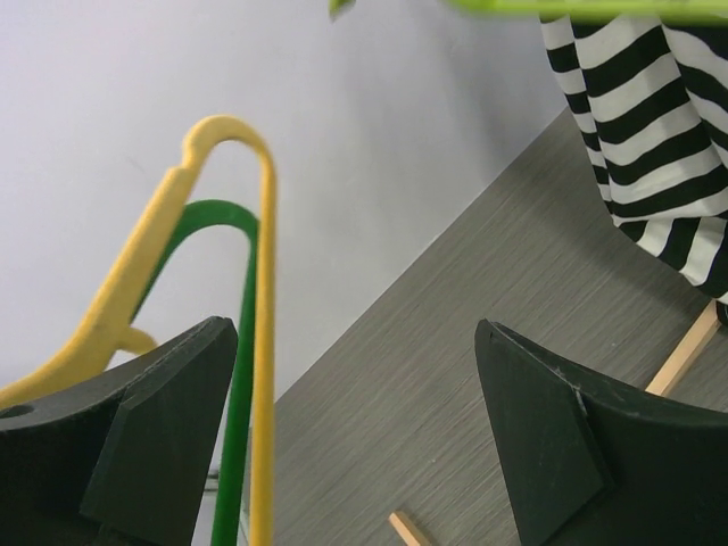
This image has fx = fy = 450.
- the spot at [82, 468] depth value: 6.8 centimeters
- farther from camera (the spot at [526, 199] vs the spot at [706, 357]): the spot at [526, 199]
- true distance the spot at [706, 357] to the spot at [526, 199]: 27.3 centimeters
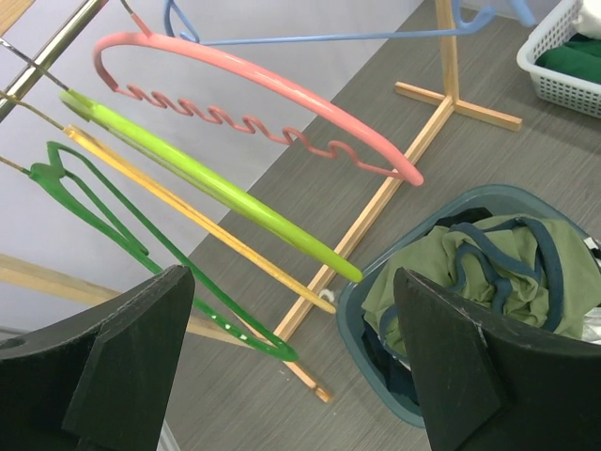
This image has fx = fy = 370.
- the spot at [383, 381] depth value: 52.4 centimeters
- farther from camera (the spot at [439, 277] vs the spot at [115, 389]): the spot at [439, 277]
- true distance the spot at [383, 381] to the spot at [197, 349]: 41.0 centimeters
